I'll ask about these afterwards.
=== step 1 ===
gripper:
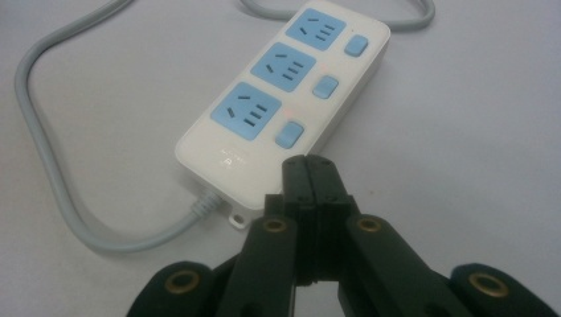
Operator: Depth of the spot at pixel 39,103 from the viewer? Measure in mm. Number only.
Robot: 228
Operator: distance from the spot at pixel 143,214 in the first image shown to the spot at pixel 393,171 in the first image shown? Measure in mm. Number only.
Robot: 166
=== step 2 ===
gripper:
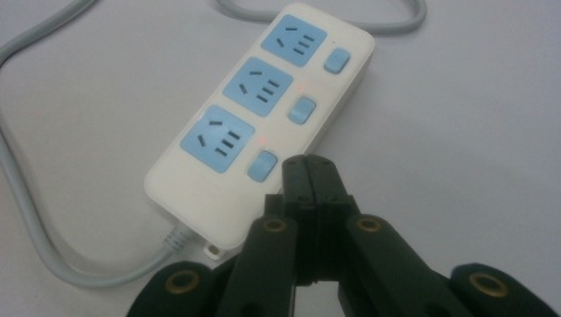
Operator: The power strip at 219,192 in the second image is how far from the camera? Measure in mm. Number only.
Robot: 161
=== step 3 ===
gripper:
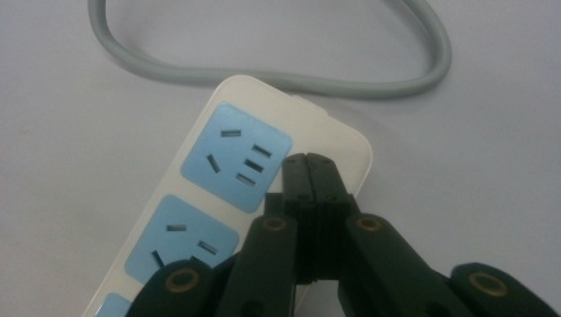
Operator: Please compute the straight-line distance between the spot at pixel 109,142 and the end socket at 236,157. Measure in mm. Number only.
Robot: 78
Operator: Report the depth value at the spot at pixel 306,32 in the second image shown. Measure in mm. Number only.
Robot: 194
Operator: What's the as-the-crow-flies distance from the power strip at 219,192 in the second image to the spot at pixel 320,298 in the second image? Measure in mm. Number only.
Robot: 85
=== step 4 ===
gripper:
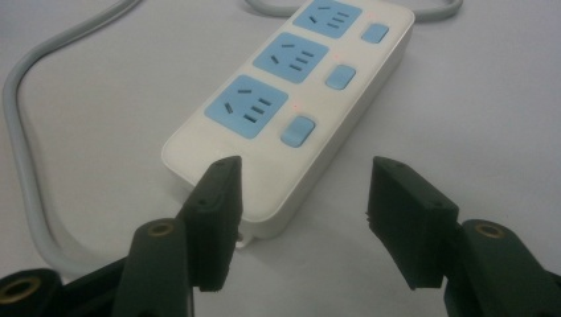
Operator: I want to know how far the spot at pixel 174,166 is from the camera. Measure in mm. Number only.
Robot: 138
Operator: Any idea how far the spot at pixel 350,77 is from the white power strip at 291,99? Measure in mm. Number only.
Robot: 35
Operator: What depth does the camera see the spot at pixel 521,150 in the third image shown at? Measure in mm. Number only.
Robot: 139
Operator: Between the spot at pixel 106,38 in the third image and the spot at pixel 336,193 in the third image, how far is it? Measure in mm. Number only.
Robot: 135
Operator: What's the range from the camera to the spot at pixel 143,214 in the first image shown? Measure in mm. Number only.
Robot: 186
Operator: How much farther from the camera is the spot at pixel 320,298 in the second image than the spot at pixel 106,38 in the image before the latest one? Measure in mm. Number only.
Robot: 28
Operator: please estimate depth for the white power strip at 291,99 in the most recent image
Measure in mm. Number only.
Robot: 151
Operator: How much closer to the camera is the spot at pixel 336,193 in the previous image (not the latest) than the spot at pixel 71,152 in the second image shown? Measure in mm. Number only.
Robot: 128
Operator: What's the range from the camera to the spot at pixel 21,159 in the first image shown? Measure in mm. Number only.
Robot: 207
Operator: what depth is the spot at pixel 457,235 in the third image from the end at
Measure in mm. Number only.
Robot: 174
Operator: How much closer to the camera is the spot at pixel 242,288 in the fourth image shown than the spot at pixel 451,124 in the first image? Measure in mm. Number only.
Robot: 68
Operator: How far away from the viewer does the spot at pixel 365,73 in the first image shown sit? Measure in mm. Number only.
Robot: 195
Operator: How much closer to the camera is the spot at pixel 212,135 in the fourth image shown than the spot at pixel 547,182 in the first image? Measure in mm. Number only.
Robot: 38
